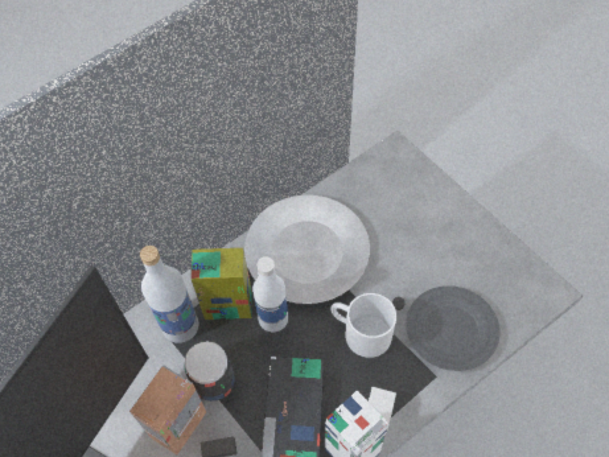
Q1. What's farther from the viewpoint: the plate seen at (309, 247) or point (139, 415)?
(A) the plate seen at (309, 247)
(B) point (139, 415)
A1. (A)

Q2. What is the distance between the camera and point (344, 102)?
(A) 1.76 m
(B) 1.20 m
(C) 3.77 m
(D) 2.58 m
A2. (A)

Q3. Estimate the distance from the camera to the jar seen at (209, 371).
(A) 3.33 m
(B) 1.24 m
(C) 2.04 m
(D) 0.76 m
A3. (B)

Q4. How far back from the lens is point (469, 98)?
(A) 2.49 m
(B) 8.52 m
(C) 4.61 m
(D) 15.77 m
A4. (A)

Q5. Checking: how far is the box seen at (354, 435) from my camera right now?
(A) 0.23 m
(B) 1.09 m
(C) 0.10 m
(D) 0.50 m
A5. (B)

Q6. Of the two, point (522, 93) and the mug seen at (367, 321), which is closest to the camera?
(A) the mug seen at (367, 321)
(B) point (522, 93)
A6. (A)

